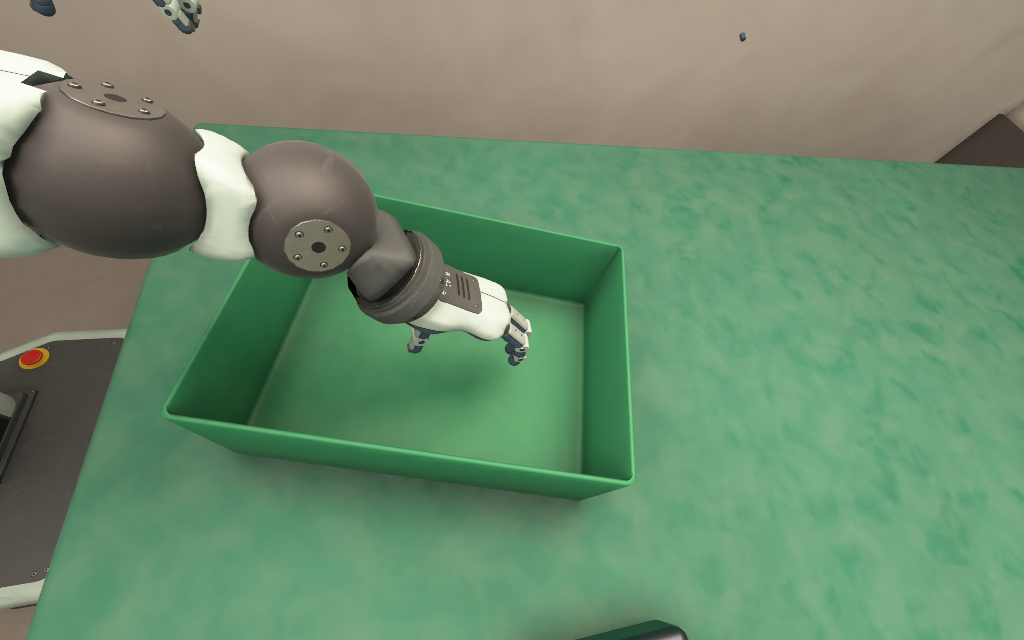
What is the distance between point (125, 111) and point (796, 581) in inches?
23.83

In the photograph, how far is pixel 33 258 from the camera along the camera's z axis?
1166 millimetres

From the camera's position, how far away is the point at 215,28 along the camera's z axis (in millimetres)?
1095

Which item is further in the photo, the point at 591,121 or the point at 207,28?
the point at 591,121

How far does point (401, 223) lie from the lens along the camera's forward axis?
0.42m

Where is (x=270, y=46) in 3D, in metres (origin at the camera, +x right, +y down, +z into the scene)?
(-0.701, -0.794, 1.153)

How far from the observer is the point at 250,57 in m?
1.17

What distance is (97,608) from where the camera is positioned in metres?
0.30

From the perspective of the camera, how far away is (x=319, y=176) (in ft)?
0.61

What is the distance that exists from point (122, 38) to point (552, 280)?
1.45 meters

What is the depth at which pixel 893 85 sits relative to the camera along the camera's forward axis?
1.61 meters

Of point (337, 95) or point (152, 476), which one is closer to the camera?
point (152, 476)

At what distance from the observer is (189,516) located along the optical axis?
1.112 ft

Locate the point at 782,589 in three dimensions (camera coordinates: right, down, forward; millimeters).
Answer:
(269, 268, 395)

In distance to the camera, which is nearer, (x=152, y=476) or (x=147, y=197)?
(x=147, y=197)

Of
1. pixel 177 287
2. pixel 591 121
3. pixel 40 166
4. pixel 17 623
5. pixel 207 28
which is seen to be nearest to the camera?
pixel 40 166

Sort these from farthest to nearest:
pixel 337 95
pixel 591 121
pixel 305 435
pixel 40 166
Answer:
pixel 591 121, pixel 337 95, pixel 305 435, pixel 40 166

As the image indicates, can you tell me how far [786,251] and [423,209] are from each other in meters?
0.59

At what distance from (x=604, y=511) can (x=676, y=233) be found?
429 millimetres

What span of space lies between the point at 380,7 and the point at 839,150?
2081 millimetres

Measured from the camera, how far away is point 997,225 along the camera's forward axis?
80.4 centimetres

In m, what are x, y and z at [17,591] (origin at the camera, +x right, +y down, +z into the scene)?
(-0.808, 0.444, 0.649)

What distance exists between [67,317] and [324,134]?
1118 millimetres
